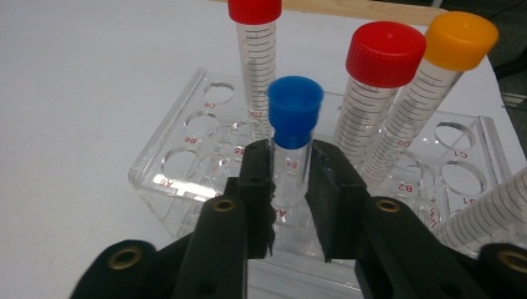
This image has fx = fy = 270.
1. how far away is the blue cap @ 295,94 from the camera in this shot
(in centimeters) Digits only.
6.6
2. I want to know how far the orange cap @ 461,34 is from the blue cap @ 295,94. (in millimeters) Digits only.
68
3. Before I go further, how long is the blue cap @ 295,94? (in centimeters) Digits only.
1.9
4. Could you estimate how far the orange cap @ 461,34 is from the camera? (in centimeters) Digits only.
8.9
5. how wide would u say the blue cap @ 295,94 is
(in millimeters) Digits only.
12
